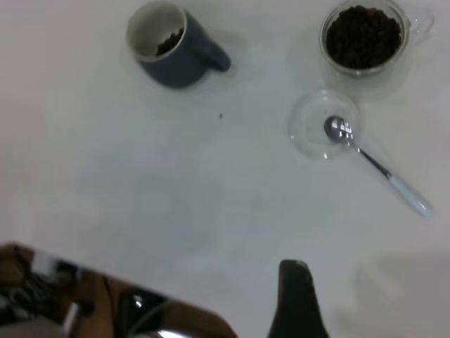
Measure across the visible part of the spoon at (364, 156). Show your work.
Actual span ≈ 15.2 cm
Opposite edges: (327, 119), (425, 216)
Apparent span = √((425 - 327)² + (216 - 119)²) = 138 px
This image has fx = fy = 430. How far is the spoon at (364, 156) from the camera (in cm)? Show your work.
Depth = focal length · actual span / apparent span = 430 · 15.2 / 138 = 47.4 cm
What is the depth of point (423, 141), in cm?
47.7
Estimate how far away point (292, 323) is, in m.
0.091
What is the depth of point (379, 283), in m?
0.463
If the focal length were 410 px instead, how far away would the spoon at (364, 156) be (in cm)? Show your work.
Depth = focal length · actual span / apparent span = 410 · 15.2 / 138 = 45.2 cm
